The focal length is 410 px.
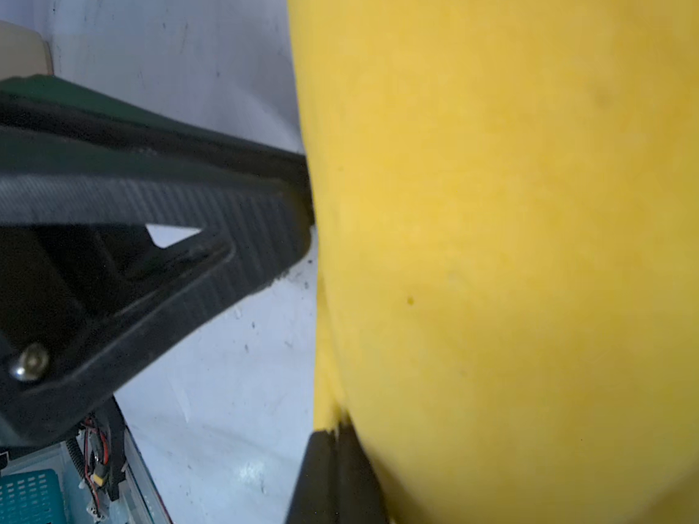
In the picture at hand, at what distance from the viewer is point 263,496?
14.8 cm

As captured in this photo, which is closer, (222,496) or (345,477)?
(345,477)

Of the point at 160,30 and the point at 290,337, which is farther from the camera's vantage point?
the point at 160,30

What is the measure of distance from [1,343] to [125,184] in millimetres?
42

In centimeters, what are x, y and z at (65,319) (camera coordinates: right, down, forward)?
(-6.4, 1.2, 9.2)

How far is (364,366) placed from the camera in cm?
8.6

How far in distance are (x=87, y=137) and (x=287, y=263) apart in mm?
54

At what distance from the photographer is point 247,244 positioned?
79mm

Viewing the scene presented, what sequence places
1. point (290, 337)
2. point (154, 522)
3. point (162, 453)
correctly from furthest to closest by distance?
point (154, 522)
point (162, 453)
point (290, 337)

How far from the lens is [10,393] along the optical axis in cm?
8.5

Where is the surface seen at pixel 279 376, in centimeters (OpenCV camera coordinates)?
(-2.2, 3.2, 13.0)

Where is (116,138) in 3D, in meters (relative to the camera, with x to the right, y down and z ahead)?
(-0.052, -0.026, 0.087)

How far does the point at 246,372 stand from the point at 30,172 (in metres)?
0.095

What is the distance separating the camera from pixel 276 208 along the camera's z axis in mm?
75

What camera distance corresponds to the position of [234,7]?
0.386 feet

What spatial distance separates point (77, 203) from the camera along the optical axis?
7.0cm

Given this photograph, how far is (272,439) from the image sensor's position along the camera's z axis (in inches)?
5.45

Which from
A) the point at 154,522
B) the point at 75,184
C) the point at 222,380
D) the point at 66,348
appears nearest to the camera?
the point at 75,184

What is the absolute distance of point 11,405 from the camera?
86 millimetres

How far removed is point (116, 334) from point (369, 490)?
0.195 feet

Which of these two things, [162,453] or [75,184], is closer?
[75,184]

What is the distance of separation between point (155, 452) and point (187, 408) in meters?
0.073

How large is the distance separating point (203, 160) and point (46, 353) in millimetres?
51
